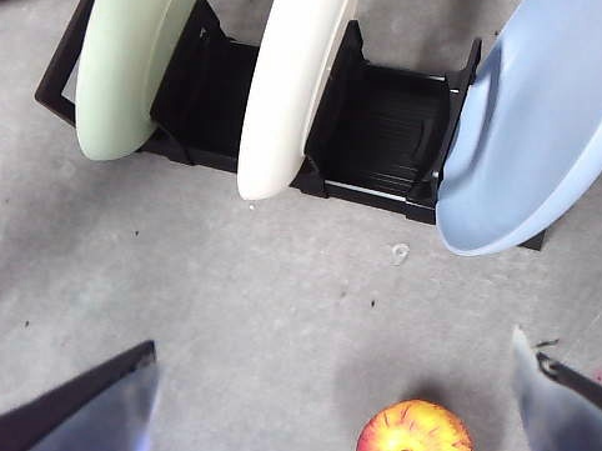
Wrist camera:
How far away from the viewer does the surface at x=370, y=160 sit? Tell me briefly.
I'd say 44 cm.
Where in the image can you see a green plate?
x=136, y=38
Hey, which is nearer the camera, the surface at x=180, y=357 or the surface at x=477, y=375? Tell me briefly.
the surface at x=477, y=375
